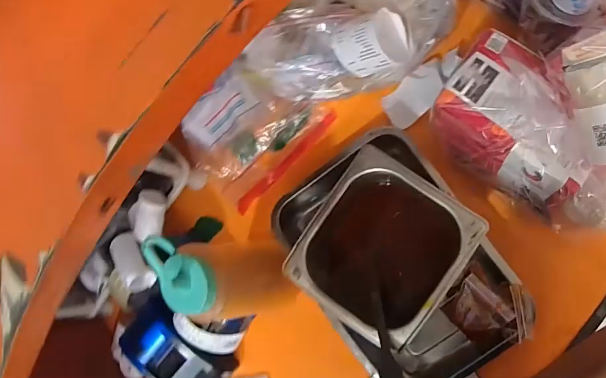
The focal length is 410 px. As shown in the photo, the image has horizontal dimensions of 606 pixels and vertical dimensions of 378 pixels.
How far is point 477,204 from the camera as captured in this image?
48.0cm

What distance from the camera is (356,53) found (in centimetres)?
34.1

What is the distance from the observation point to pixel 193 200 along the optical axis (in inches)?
24.49

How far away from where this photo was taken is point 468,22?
50.0cm

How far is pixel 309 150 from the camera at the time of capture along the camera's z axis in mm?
557

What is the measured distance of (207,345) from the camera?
507 millimetres

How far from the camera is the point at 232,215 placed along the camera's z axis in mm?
598

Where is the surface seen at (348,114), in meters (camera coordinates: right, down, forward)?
(0.062, -0.101, 0.544)

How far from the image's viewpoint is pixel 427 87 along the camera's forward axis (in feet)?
1.617

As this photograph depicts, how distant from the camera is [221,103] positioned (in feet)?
1.759
